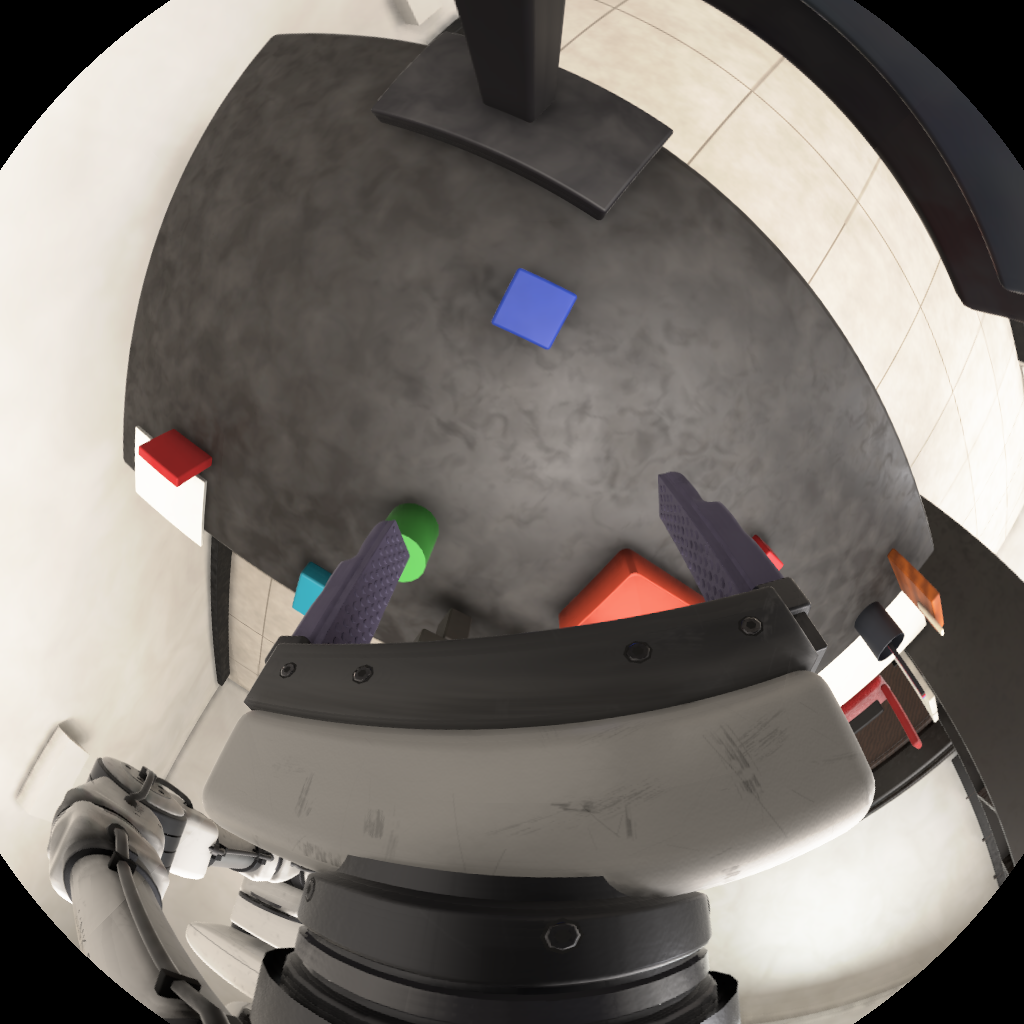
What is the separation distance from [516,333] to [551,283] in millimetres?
47

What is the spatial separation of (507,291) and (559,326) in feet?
0.155

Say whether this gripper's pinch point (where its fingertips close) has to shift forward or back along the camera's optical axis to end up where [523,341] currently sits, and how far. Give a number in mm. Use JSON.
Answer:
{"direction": "forward", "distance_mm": 152}

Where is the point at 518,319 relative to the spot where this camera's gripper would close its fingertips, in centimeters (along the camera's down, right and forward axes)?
(-14.6, -0.1, 9.9)

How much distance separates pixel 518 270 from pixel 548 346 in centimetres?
6.4

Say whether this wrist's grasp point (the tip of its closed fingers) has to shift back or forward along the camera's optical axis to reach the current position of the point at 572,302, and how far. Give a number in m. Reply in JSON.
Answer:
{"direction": "forward", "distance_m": 0.091}

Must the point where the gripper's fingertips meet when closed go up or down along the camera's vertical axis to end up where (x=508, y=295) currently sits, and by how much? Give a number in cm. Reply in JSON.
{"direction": "up", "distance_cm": 16.3}

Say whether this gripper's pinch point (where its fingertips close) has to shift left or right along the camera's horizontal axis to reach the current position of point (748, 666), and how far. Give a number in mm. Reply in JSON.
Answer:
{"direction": "right", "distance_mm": 31}

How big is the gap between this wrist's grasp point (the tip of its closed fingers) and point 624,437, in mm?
228

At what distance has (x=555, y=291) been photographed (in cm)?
24.0

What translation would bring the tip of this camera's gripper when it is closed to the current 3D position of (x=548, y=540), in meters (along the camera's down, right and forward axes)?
(0.029, 0.034, 0.248)

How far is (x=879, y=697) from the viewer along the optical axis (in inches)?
45.14

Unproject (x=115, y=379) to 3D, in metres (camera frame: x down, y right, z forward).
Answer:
(-0.289, -0.866, 0.435)

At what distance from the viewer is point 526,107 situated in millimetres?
157

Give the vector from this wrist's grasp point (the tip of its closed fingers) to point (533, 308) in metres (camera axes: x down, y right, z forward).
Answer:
(-0.154, 0.010, 0.095)

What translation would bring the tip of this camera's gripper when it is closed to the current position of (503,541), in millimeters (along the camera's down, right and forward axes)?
(30, -15, 252)

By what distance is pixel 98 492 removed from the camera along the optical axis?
503mm

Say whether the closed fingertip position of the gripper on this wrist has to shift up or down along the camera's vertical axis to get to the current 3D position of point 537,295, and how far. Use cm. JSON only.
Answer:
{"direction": "up", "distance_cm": 16.3}

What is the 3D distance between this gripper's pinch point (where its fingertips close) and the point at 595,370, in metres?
0.218

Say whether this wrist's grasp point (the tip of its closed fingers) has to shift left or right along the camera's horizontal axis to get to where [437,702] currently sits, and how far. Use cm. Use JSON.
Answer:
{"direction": "left", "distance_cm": 1.8}
